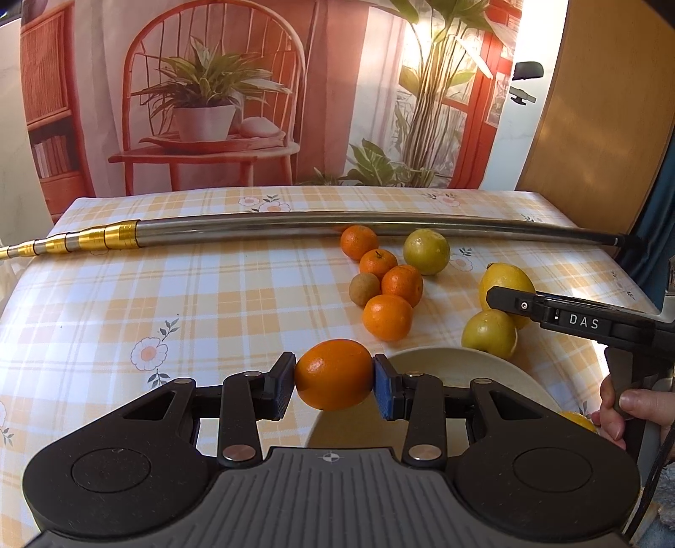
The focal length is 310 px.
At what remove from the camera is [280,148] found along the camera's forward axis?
667mm

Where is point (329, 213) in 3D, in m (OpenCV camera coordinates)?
(-0.002, -0.073, 0.324)

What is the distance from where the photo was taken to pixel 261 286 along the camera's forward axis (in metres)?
0.272

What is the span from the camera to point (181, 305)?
9.59 inches

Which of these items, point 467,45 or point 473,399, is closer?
point 473,399

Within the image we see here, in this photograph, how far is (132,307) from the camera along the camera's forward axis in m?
0.233

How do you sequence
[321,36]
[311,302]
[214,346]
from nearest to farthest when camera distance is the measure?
[214,346] → [311,302] → [321,36]

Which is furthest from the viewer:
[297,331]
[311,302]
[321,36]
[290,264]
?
[321,36]

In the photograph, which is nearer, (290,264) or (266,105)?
(290,264)

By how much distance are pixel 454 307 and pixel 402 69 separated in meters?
0.569

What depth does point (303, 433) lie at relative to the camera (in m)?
0.180

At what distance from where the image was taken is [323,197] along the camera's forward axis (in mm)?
414

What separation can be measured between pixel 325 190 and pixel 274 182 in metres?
0.338

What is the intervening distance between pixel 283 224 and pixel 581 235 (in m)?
0.492

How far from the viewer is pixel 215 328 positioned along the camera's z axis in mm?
232

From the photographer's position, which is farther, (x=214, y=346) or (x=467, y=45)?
(x=467, y=45)

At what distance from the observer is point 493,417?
69mm

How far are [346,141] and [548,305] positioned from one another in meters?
0.624

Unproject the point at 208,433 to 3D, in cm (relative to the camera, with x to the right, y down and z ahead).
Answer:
(-7.6, 9.3, 16.9)

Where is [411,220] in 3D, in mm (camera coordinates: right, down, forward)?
(91, -71, 340)

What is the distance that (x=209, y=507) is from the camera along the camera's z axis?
0.137ft

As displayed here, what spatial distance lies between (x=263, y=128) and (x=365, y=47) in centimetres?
29.0

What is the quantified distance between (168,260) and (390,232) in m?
0.234
